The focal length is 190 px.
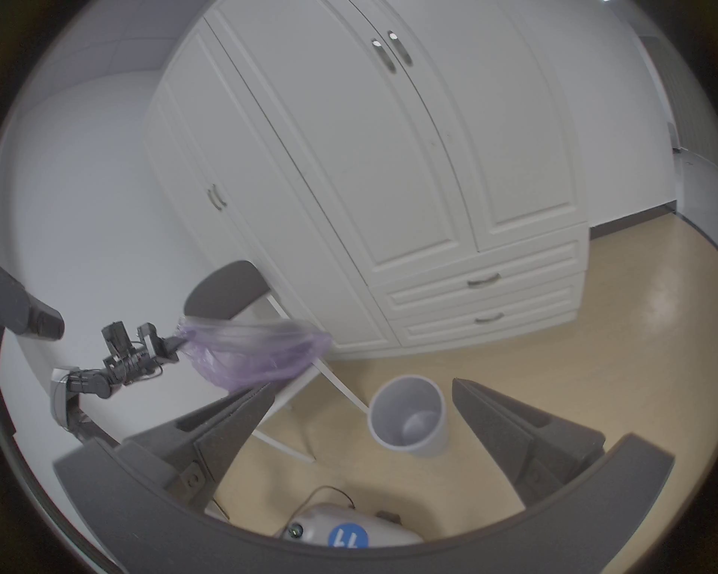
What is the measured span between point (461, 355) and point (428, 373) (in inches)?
6.40

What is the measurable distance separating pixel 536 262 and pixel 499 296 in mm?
176

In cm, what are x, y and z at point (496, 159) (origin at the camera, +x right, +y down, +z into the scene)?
(35.2, -32.8, 37.3)

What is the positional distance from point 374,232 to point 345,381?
787 millimetres

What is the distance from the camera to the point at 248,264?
77.2cm

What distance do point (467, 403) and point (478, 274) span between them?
609 mm

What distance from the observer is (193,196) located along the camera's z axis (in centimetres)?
67.8

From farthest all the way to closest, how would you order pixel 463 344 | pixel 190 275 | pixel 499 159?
pixel 190 275, pixel 463 344, pixel 499 159

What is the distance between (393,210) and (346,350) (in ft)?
2.519

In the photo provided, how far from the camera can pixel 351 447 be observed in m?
0.656

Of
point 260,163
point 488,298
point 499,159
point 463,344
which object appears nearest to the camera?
point 499,159

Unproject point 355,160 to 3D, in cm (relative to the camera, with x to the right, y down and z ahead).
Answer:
(-0.9, -35.1, 47.6)

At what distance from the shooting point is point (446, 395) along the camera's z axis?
0.661m

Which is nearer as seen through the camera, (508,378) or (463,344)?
(508,378)

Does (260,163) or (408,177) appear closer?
(408,177)

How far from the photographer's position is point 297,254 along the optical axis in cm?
72.3

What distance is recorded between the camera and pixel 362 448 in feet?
2.078

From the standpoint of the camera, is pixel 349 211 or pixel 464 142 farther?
pixel 349 211

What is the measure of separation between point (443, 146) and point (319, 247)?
19.76 inches

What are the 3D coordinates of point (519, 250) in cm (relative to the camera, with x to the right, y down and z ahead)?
(48.9, -11.3, 48.1)

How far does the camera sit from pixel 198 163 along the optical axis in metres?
0.570

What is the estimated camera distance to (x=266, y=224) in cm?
67.8

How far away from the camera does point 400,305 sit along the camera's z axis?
0.738 m
